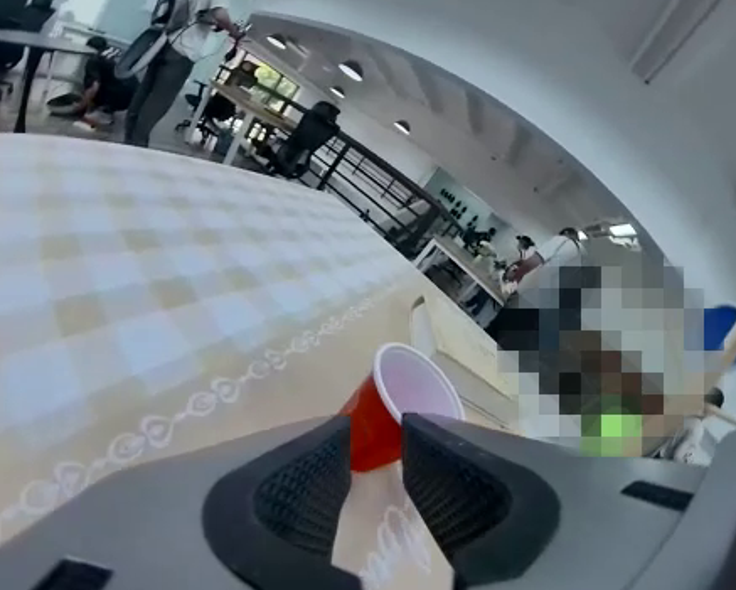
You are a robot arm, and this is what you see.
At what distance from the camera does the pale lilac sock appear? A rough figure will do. I can't find the pale lilac sock in this picture.
